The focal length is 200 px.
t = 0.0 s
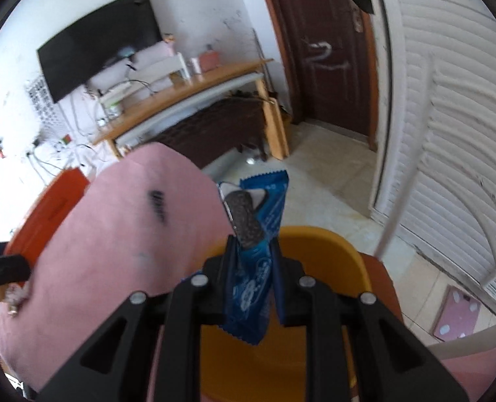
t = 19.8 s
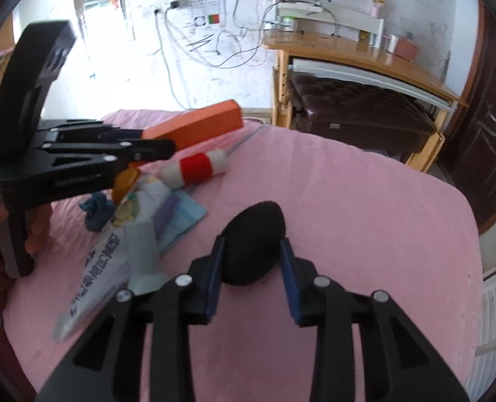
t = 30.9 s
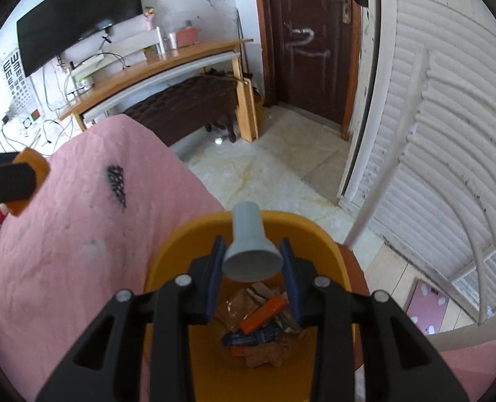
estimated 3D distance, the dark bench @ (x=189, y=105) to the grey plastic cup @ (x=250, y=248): 111.4 cm
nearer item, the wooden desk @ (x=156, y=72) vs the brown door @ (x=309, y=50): The wooden desk
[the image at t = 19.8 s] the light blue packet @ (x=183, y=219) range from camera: 14.1 cm
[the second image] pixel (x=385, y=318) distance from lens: 5.2 cm
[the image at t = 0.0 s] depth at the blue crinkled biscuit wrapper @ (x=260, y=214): 11.1 cm
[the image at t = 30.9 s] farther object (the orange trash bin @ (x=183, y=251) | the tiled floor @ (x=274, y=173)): The tiled floor
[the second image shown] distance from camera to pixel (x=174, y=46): 108.7 cm
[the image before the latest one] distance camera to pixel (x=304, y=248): 12.6 cm
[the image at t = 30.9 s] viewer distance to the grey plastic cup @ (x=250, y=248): 9.7 cm
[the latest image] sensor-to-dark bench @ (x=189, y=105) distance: 100.2 cm
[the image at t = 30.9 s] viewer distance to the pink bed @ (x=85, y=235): 10.2 cm
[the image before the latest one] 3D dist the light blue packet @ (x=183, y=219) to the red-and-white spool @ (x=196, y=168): 4.2 cm
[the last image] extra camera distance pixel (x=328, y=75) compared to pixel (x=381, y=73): 77.5 cm
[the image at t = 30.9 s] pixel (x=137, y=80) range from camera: 73.1 cm
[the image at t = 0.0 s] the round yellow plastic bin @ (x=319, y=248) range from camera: 24.2 cm
